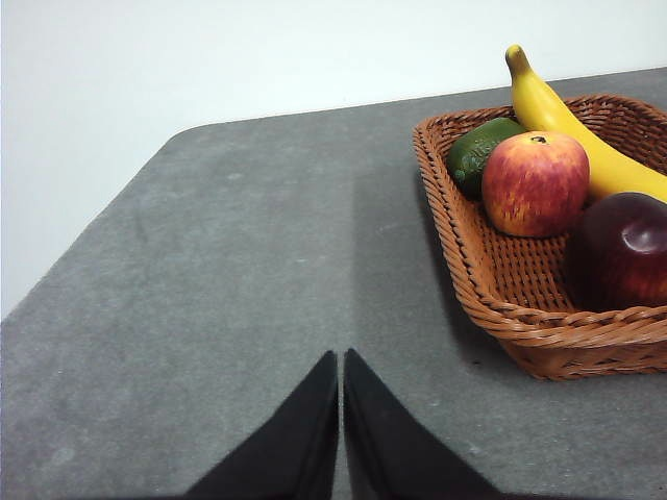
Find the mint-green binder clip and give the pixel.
I don't see the mint-green binder clip anywhere in the frame.
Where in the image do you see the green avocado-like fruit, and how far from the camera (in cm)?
<480, 151>, 37.2 cm
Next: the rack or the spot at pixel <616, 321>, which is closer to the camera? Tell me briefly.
This image doesn't seem to have a rack in it.
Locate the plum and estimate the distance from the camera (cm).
<624, 251>, 23.0 cm
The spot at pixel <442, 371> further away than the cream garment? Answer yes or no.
I can't find the cream garment in this picture.
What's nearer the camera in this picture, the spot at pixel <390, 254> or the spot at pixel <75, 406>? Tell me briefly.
The spot at pixel <75, 406> is closer to the camera.
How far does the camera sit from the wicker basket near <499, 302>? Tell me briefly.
The camera is 21.6 cm from the wicker basket near <499, 302>.
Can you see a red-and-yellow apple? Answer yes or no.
yes
